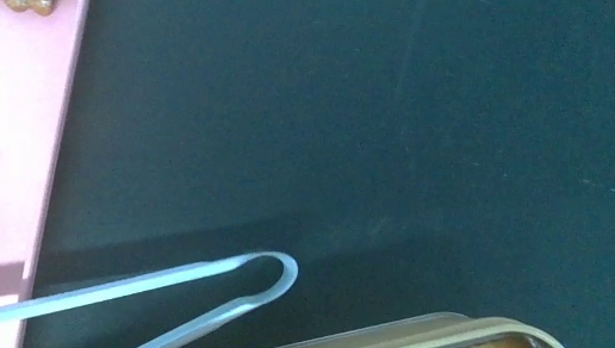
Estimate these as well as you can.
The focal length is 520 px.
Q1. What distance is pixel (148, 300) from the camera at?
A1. Approximately 20.8cm

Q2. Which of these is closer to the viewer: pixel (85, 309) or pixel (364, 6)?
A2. Pixel (85, 309)

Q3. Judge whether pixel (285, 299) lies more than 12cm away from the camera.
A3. Yes

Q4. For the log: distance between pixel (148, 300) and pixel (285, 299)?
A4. Approximately 5.7cm

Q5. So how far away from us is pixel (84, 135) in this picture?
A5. Approximately 22.1cm

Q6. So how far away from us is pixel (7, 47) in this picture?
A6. Approximately 22.1cm

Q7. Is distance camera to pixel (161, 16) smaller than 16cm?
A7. No

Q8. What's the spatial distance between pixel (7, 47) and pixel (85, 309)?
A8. Approximately 12.5cm

